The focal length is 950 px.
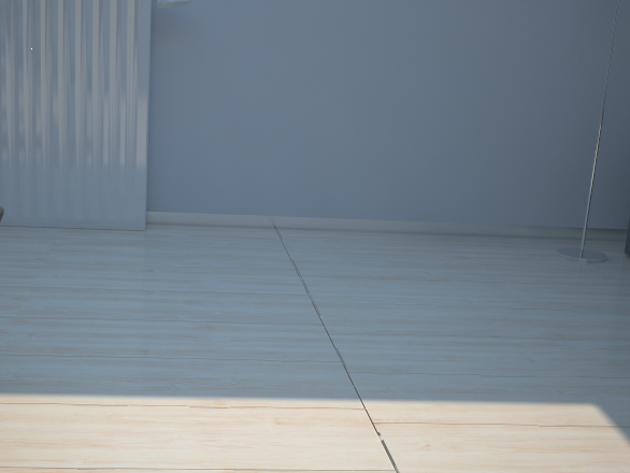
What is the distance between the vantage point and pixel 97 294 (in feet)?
7.71

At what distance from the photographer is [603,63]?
331 cm

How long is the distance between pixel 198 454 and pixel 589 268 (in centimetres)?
183

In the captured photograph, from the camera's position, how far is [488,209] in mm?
3369

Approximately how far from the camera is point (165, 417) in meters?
1.65

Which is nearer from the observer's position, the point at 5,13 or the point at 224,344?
the point at 224,344

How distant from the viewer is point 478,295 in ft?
8.53

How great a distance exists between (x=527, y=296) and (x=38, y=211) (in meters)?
1.53

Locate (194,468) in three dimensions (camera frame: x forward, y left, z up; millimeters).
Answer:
(1466, 189, -362)

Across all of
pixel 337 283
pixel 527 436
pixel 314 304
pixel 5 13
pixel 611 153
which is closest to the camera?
pixel 527 436

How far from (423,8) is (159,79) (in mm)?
892

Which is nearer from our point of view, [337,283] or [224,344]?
[224,344]

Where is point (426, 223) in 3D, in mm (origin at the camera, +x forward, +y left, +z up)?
(3347, -386, 46)

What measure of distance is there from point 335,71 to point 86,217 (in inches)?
37.3

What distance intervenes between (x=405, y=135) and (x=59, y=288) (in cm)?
139

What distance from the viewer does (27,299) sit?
2264mm

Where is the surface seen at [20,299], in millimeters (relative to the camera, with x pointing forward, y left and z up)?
(2260, 708, -151)

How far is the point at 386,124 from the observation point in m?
3.25

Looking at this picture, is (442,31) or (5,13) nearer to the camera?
(5,13)

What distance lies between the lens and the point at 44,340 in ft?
6.53

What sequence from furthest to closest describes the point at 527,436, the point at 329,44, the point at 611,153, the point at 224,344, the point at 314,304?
the point at 611,153 > the point at 329,44 > the point at 314,304 > the point at 224,344 > the point at 527,436

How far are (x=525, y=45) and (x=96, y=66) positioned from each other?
1417 mm

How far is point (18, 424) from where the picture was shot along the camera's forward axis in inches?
62.0
